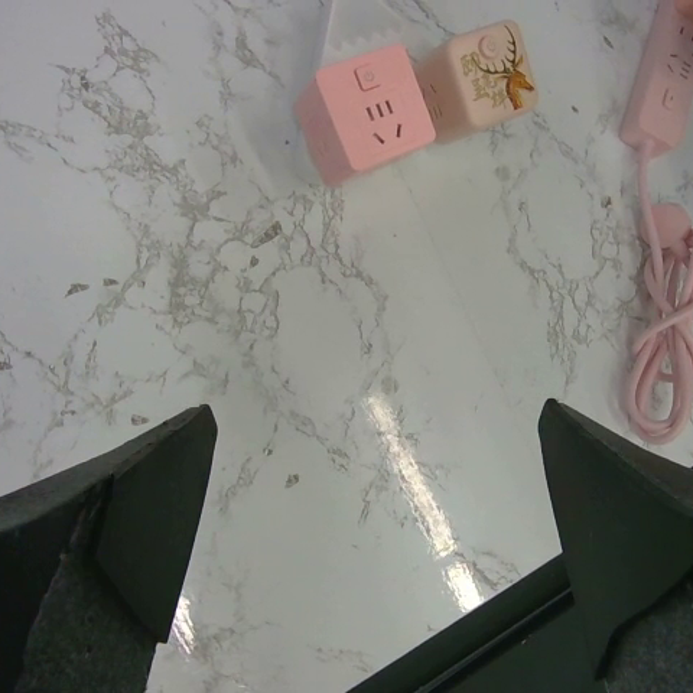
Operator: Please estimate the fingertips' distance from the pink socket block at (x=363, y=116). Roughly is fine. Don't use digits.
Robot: Nine inches.
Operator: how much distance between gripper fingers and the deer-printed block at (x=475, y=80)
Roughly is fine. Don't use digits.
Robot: Eleven inches.
